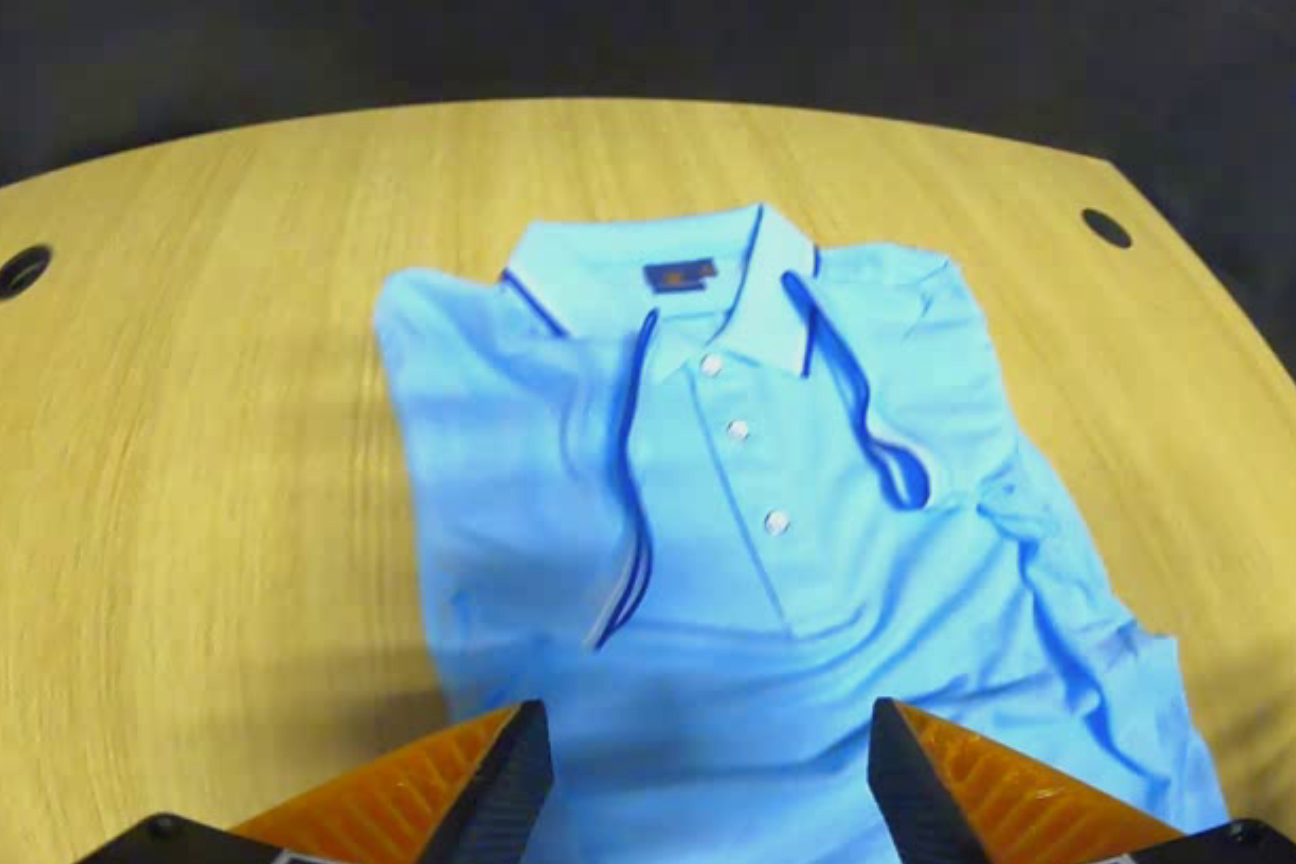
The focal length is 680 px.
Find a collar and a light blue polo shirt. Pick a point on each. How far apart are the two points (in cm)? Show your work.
Collar: pixel (577, 267), depth ~ 34.2 cm
Light blue polo shirt: pixel (757, 532), depth ~ 27.7 cm
Difference across the image ~ 17.1 cm
Depth difference = 34.2 - 27.7 = 6.5 cm
Straight-line distance = sqrt(difference across the image**2 + depth difference**2) = sqrt(17.1**2 + 6.5**2) = 18.3 cm
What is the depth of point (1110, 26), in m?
0.401
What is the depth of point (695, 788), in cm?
21.0
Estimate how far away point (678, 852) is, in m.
0.194
